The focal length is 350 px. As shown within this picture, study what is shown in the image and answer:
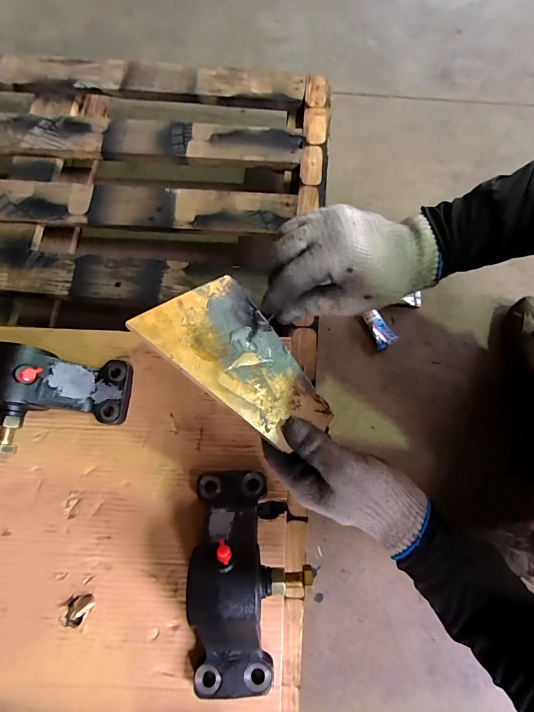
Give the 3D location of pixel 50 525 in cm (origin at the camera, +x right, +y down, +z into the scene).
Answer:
(-25.5, 20.4, 41.3)

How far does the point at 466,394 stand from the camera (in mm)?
580

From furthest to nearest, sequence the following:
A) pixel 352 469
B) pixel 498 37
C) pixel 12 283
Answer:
pixel 498 37, pixel 12 283, pixel 352 469

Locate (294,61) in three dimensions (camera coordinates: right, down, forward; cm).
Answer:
(6.3, -63.0, 82.5)

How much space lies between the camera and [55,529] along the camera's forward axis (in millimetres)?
412

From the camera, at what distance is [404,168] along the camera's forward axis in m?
0.728

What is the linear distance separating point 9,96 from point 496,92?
0.932 metres

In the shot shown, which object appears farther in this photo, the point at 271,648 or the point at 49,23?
the point at 49,23

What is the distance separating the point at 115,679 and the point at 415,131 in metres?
1.011

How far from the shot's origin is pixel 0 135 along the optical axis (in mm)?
620

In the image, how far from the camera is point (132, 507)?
1.372ft

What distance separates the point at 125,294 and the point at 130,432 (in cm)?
19.8

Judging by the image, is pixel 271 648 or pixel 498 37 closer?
pixel 271 648

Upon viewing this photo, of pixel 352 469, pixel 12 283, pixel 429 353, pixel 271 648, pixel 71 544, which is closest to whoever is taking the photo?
pixel 352 469

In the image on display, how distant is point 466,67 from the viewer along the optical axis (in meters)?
0.798

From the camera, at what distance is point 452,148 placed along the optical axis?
0.744 metres

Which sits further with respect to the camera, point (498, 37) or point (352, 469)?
point (498, 37)

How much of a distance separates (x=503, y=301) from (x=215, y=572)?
0.629 metres

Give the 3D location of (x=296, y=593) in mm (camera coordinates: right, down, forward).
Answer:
(35, 279, 388)

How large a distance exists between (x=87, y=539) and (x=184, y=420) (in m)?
0.174

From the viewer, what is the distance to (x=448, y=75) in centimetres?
80.0

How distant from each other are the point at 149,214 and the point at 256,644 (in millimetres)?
583

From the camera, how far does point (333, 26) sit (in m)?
0.842
